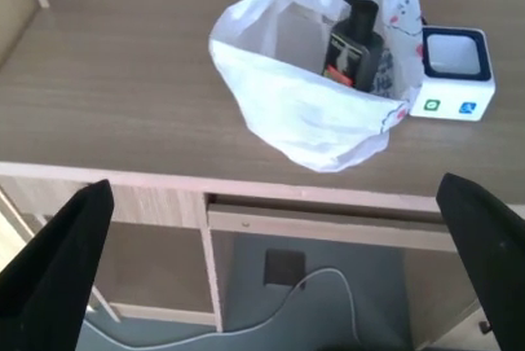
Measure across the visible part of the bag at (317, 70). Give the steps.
Real span ≈ 24.4 cm
Opposite edges: (219, 70), (422, 70)
Span in the image = 422 − 219 = 203 px
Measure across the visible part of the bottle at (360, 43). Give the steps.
Real span ≈ 6.4 cm
Opposite edges: (330, 35), (382, 50)
Span in the image = √((382 − 330)² + (50 − 35)²) = 54 px
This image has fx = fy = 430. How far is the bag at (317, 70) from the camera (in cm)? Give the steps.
Depth = focal length × real span / span in the image = 430 × 24.4 / 203 = 51.7 cm
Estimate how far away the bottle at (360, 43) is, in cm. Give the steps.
Depth = focal length × real span / span in the image = 430 × 6.4 / 54 = 51.0 cm
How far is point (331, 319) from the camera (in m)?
1.136
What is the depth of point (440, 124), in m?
0.563
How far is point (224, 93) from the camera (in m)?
0.592
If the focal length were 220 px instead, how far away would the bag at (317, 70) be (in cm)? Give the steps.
Depth = focal length × real span / span in the image = 220 × 24.4 / 203 = 26.4 cm
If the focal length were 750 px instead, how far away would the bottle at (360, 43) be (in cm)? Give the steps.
Depth = focal length × real span / span in the image = 750 × 6.4 / 54 = 88.9 cm
